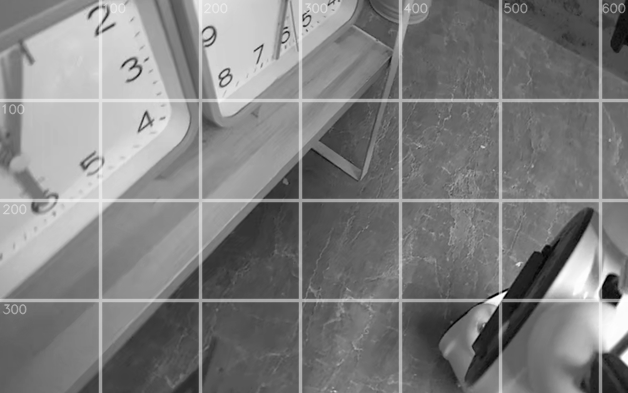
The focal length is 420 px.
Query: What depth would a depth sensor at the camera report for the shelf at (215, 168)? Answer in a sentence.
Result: The depth of the shelf at (215, 168) is 25.2 centimeters.
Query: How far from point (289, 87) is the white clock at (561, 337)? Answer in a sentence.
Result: The white clock at (561, 337) and point (289, 87) are 21.5 centimeters apart.
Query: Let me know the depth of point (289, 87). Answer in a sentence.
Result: From the viewpoint of this photo, point (289, 87) is 28.2 centimeters away.
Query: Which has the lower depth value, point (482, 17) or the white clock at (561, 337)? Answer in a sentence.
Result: Comparing point (482, 17) and the white clock at (561, 337), the smaller distance from the camera belongs to the white clock at (561, 337).
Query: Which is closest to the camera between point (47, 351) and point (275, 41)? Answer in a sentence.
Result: For point (47, 351) versus point (275, 41), closer to the camera is point (47, 351).
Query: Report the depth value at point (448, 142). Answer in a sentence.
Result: The picture puts point (448, 142) at a depth of 47.7 centimeters.
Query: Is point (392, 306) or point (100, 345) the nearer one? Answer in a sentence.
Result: In the comparison between point (392, 306) and point (100, 345), the closer to the camera is point (100, 345).
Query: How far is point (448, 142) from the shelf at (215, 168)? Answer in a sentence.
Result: Measured in 3D, the distance from point (448, 142) to the shelf at (215, 168) is 31.2 centimeters.
